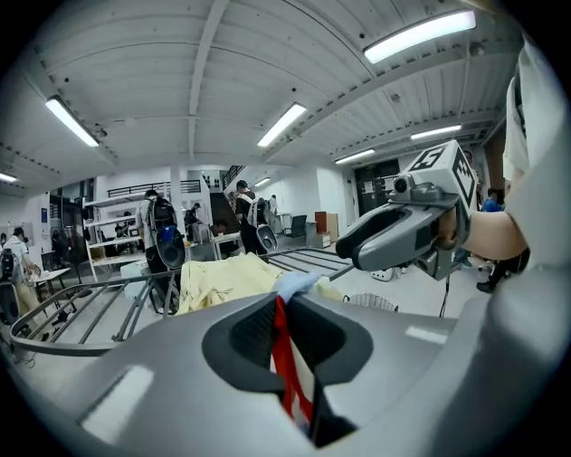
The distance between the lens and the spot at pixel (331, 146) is 3.54m.
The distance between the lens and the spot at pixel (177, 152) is 2.50m.
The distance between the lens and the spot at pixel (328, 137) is 2.99m.
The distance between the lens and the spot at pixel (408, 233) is 0.10m.
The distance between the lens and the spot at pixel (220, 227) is 2.68m.
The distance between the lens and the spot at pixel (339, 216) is 4.63m.
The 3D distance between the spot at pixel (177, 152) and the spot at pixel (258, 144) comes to 2.12m.
